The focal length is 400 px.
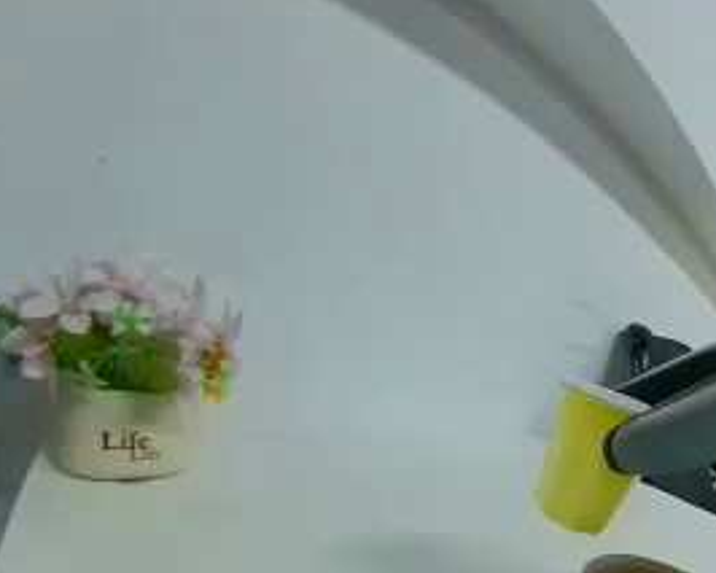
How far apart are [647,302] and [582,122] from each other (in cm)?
55.0

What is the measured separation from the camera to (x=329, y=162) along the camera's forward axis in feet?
1.72

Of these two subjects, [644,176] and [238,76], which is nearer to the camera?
[238,76]

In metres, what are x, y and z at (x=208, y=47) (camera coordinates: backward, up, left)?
(-0.449, 0.275, 0.169)

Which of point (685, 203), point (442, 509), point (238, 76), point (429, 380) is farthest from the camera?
point (685, 203)

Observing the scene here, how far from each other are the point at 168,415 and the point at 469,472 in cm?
35.4

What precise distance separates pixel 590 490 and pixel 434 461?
13.23 inches

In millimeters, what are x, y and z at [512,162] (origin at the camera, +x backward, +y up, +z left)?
(-681, 221, -257)

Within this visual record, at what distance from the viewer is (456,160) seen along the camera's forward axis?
62.2cm

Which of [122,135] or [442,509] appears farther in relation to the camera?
[122,135]

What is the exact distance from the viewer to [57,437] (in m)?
0.30

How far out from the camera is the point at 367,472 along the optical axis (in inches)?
16.30

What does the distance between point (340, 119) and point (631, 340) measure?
90.8cm

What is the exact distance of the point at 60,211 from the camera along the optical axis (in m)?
0.39

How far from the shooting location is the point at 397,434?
0.56 meters

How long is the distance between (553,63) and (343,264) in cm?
59.0

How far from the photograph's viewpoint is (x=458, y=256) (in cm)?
63.2

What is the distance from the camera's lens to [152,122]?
42.7 cm

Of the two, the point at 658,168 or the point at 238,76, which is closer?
the point at 238,76

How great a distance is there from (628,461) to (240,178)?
1.513 ft

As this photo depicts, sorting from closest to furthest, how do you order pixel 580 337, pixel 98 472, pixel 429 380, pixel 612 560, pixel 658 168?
1. pixel 612 560
2. pixel 98 472
3. pixel 429 380
4. pixel 580 337
5. pixel 658 168

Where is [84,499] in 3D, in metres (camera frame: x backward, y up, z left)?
(-0.265, -0.152, 0.223)

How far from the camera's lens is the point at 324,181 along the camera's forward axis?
523 millimetres
